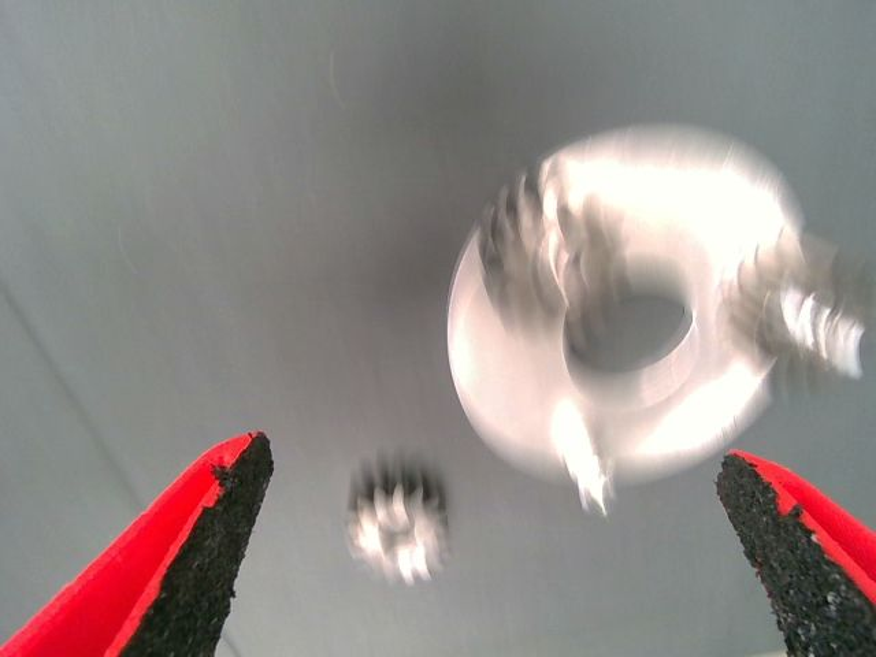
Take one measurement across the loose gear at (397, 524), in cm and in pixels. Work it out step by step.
Actual span ≈ 4.5 cm
Opposite edges: (348, 524), (446, 524)
Span in the image = 446 - 348 = 98 px
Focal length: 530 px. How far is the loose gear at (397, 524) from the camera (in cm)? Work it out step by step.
Depth = focal length · actual span / span in the image = 530 · 4.5 / 98 = 24.3 cm
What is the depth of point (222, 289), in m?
0.18
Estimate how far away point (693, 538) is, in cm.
26.2
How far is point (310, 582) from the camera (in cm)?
25.6
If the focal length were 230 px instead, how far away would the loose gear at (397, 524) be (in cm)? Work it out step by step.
Depth = focal length · actual span / span in the image = 230 · 4.5 / 98 = 10.6 cm
